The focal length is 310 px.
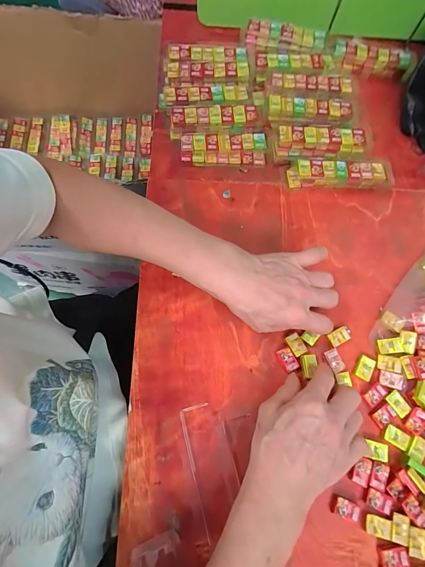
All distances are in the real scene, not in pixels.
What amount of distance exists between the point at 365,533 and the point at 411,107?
541mm

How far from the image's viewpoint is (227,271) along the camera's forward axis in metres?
0.293

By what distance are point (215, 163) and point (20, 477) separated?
1.324 ft

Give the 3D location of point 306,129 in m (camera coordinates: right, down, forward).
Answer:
(0.129, -0.211, 0.427)

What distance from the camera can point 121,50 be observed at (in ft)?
2.184

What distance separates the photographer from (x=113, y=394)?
353 mm

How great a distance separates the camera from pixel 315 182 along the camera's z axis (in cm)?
42.8

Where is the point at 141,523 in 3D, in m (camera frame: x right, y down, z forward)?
(-0.068, 0.229, 0.298)

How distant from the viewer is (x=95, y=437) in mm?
318

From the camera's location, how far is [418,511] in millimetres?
303

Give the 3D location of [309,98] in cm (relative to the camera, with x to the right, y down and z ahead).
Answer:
(14.1, -27.1, 45.6)

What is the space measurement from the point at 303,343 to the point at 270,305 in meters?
0.087

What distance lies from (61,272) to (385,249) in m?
0.797

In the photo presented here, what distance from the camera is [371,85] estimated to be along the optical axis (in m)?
0.519

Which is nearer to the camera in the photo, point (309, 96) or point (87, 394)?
point (87, 394)

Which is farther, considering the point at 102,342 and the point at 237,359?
the point at 102,342

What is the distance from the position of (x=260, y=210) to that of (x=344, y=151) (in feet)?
0.481

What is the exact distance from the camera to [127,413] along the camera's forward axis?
330 millimetres

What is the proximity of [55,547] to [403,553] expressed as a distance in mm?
314

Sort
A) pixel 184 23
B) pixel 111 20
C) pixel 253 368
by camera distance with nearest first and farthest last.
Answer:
pixel 253 368 < pixel 184 23 < pixel 111 20

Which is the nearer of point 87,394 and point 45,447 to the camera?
point 45,447

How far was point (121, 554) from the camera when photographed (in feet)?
0.953

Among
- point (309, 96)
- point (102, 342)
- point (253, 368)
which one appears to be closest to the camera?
point (253, 368)
